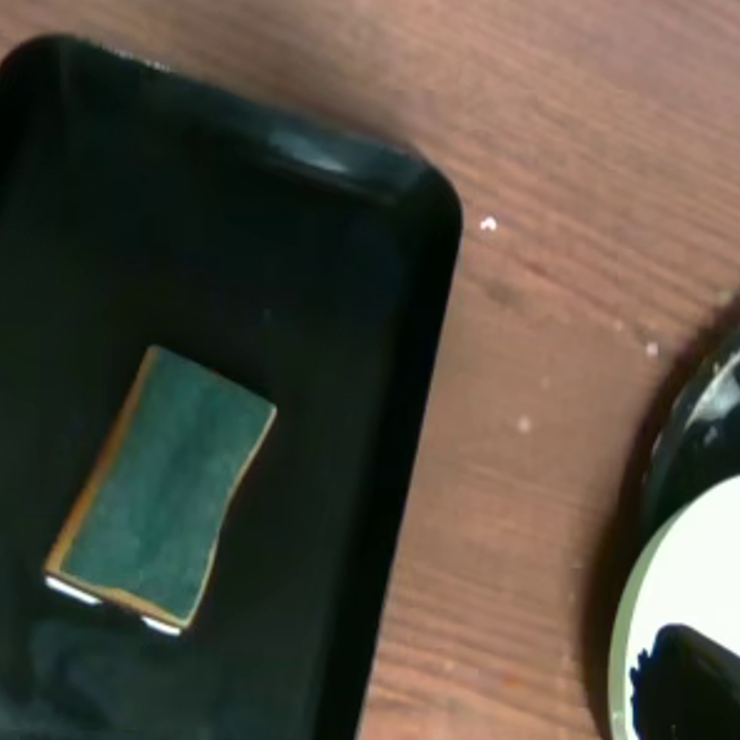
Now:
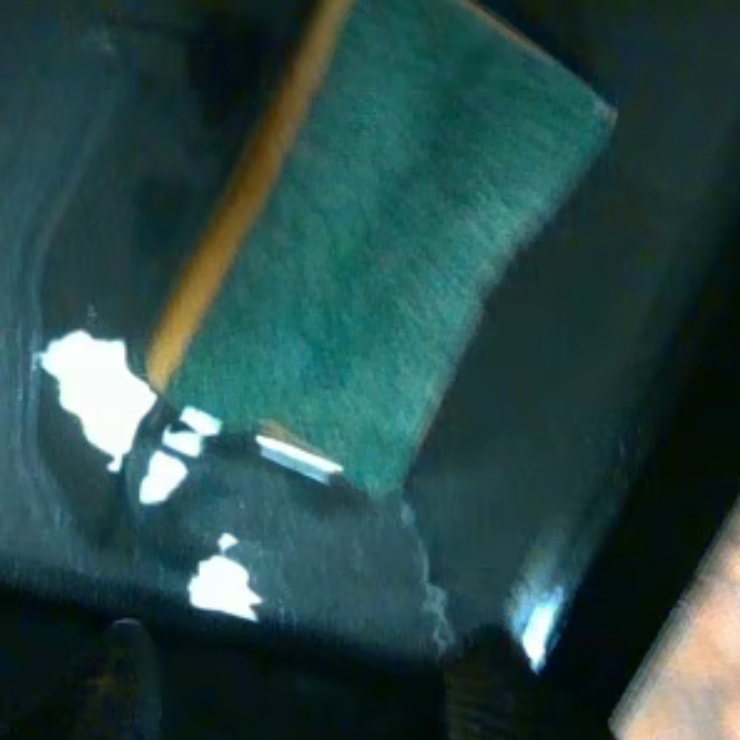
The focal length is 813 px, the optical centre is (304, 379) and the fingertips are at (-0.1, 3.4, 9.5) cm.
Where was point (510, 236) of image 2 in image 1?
[236, 469]
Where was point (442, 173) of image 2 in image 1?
[199, 443]
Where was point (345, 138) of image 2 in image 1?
[151, 430]
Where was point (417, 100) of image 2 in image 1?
[184, 411]
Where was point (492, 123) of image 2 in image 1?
[220, 418]
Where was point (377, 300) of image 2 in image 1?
[173, 508]
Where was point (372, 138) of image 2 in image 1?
[164, 429]
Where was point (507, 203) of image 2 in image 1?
[231, 454]
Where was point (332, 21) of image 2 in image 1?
[140, 379]
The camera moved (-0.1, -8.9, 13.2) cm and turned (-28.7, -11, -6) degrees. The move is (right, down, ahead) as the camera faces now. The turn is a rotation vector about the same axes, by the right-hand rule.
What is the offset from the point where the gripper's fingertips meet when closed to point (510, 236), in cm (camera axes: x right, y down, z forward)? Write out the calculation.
Same point in image 1: (236, 469)
Lens distortion: small
With the camera's turn undone = (236, 469) rotated by (28.7, 11, 6) degrees = (410, 44)
Parallax in y = 44 - 236 = -192 px
Pixels from centre = 44 - 379 = -335 px
Depth = (focal length * move down - pixels from centre * move ahead) / parallax = (813 * (-8.9) - (-335) * 13.2) / (-192) = (-7235.7 - (-4422)) / (-192) = -2813.7 / (-192) = 14.7 cm
Right of the camera = (x - centre x) * depth / focal length = (510 - 304) * 14.7 / 813 = 3.7 cm
Down from the camera = (y - centre y) * depth / focal length = (236 - 379) * 14.7 / 813 = -2.6 cm
From the fingertips = (right, down, depth) - fingertips = (3.7, -2.6, 14.7) - (-0.1, 3.4, 9.5) = (3.8, -6.0, 5.2) cm
Between the fingers? no
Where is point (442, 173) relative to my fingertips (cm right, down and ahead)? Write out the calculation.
Same point in image 1: (199, 443)
Lens distortion: small
With the camera's turn undone = (199, 443) rotated by (28.7, 11, 6) degrees = (373, 10)
Parallax in y = 10 - 173 = -163 px
Pixels from centre = 10 - 379 = -369 px
Depth = (focal length * move down - pixels from centre * move ahead) / parallax = (813 * (-8.9) - (-369) * 13.2) / (-163) = (-7235.7 - (-4870.8)) / (-163) = -2364.9 / (-163) = 14.5 cm
Right of the camera = (x - centre x) * depth / focal length = (442 - 304) * 14.5 / 813 = 2.5 cm
Down from the camera = (y - centre y) * depth / focal length = (173 - 379) * 14.5 / 813 = -3.7 cm
From the fingertips = (right, down, depth) - fingertips = (2.5, -3.7, 14.5) - (-0.1, 3.4, 9.5) = (2.6, -7.1, 5.0) cm
Between the fingers? no
